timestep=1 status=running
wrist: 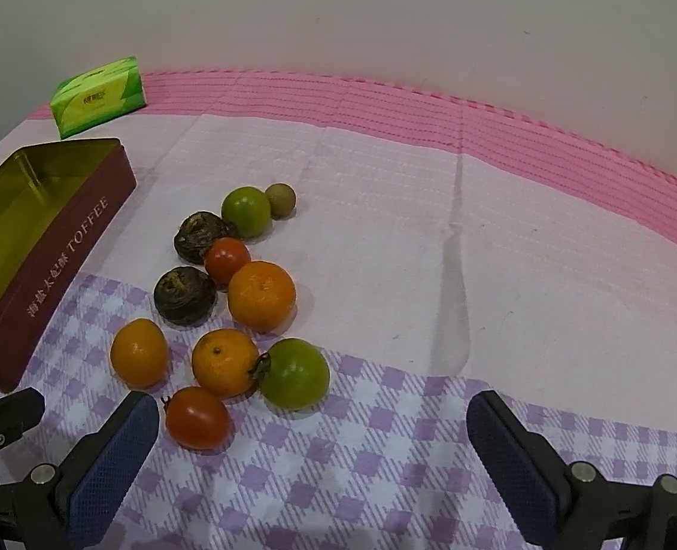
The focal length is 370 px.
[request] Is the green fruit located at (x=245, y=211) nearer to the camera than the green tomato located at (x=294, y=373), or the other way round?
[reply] The green tomato
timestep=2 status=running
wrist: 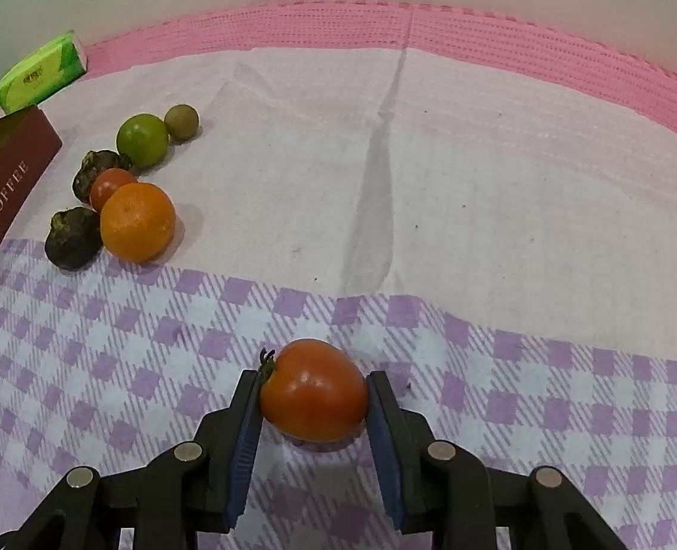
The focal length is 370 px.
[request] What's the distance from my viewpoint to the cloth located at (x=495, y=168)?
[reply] 7.5 inches
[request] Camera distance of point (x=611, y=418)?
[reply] 4.6 inches
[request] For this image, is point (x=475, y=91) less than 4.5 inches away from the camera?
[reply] No
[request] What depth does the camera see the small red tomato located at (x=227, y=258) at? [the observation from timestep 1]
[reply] 8.7 inches
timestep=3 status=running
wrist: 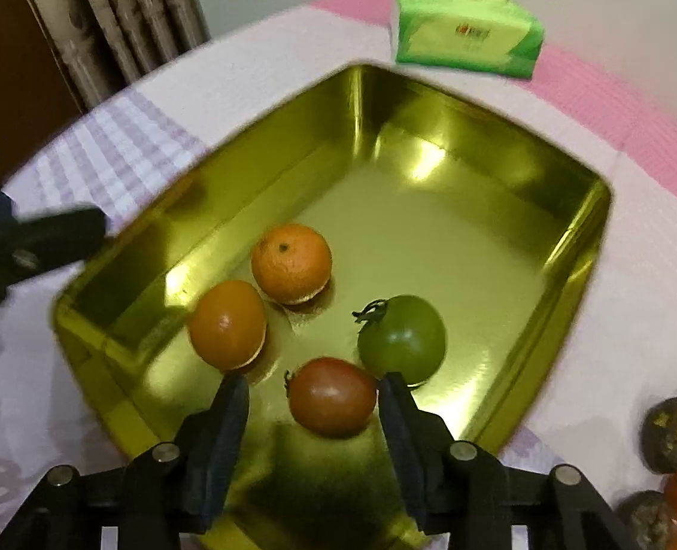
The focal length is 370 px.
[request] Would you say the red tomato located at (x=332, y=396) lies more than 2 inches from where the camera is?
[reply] Yes
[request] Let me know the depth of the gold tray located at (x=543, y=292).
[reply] 6.8 inches
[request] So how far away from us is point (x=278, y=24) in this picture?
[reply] 14.2 inches
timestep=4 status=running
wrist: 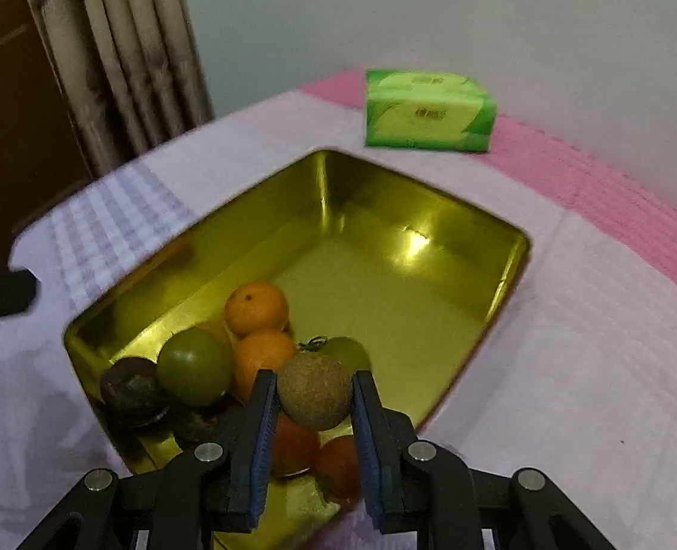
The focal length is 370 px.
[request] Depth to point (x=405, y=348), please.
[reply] 8.2 inches
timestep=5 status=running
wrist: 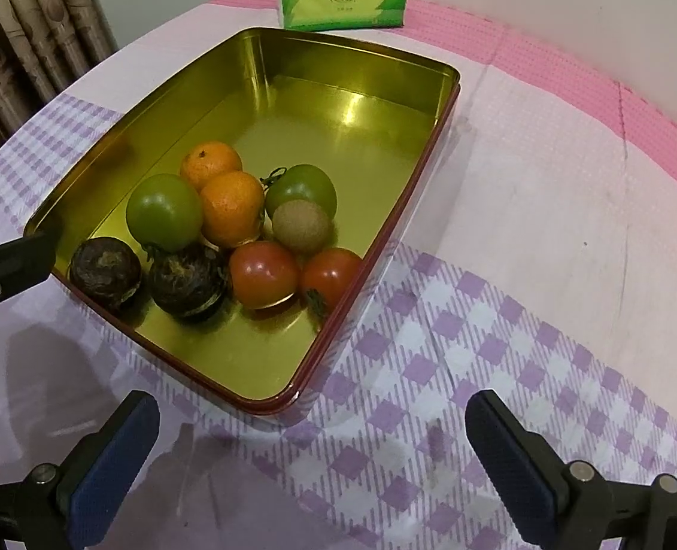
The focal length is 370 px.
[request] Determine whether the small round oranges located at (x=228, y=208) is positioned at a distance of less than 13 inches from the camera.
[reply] Yes
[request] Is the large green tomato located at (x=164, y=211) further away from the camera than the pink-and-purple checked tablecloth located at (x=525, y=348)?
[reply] No
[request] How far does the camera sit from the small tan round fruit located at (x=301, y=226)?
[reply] 6.1 inches
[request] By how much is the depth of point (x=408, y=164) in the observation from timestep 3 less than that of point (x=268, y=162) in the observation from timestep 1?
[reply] 4.3 inches
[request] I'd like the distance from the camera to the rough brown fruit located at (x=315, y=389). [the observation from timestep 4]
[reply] 4.1 inches
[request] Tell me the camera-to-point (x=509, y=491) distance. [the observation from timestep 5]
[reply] 3.0 inches
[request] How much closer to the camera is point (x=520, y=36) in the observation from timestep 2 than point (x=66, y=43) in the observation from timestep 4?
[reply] 13.4 inches
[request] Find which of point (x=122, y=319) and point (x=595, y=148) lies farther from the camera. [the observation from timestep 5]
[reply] Point (x=595, y=148)
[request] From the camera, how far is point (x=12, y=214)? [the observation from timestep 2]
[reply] 8.1 inches
